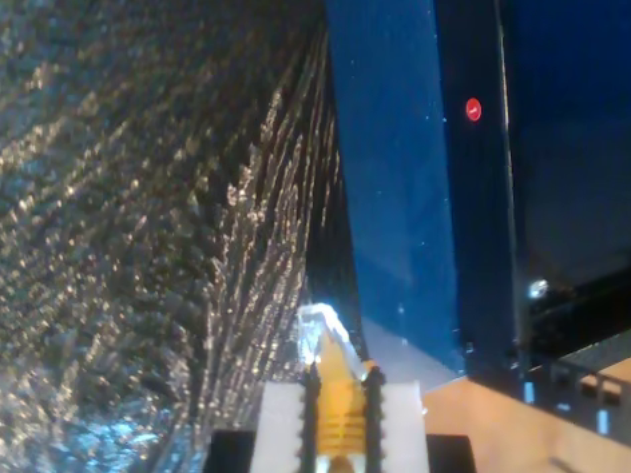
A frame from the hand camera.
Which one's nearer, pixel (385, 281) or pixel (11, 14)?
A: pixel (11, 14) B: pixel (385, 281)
A: pixel (11, 14)
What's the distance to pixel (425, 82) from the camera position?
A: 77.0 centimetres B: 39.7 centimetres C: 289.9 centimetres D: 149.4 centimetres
B: 39.7 centimetres
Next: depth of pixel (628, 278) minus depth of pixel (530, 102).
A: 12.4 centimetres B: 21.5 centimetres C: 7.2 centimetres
C: 7.2 centimetres
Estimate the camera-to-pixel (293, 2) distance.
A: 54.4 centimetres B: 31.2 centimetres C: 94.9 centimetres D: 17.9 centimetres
B: 31.2 centimetres
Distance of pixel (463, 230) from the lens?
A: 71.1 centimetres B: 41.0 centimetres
B: 41.0 centimetres
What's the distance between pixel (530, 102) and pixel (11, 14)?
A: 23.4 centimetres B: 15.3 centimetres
A: 23.4 centimetres
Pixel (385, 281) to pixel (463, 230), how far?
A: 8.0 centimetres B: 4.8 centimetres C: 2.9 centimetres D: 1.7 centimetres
B: 4.8 centimetres
